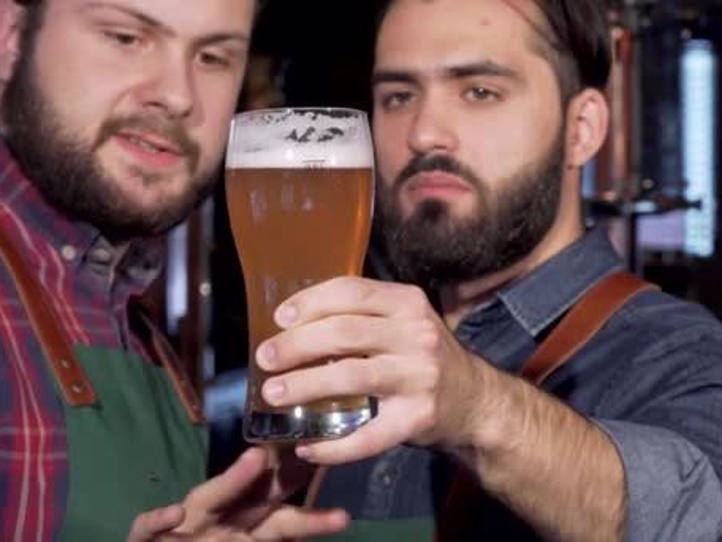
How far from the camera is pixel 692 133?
8374mm

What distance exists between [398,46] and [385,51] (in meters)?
0.03

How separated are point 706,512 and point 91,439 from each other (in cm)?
76

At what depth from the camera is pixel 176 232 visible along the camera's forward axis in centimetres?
466

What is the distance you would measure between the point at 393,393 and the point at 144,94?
0.88 meters

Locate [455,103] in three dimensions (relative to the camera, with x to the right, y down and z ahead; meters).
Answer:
(0.15, -0.27, 1.99)

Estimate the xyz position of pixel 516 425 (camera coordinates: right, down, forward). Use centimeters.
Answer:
(15, 15, 117)

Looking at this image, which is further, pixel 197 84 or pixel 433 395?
pixel 197 84

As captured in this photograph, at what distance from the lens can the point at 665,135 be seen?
529cm

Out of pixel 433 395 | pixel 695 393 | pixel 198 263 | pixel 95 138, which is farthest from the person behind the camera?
pixel 198 263

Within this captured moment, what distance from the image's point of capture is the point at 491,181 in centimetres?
199

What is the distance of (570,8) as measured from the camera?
81.4 inches

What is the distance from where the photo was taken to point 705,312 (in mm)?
1774

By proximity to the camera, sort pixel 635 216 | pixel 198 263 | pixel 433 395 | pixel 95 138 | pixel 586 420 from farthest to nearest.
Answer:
pixel 198 263 > pixel 635 216 > pixel 95 138 > pixel 586 420 > pixel 433 395

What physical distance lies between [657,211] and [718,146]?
5.09 metres

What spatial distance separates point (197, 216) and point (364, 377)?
141 inches

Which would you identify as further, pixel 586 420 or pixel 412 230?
pixel 412 230

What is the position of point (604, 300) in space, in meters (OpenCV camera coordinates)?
(0.35, 0.04, 1.81)

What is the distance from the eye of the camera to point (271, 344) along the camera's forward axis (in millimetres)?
1034

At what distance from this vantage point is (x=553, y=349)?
175cm

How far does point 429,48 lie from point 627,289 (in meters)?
0.51

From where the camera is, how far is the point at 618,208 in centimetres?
355
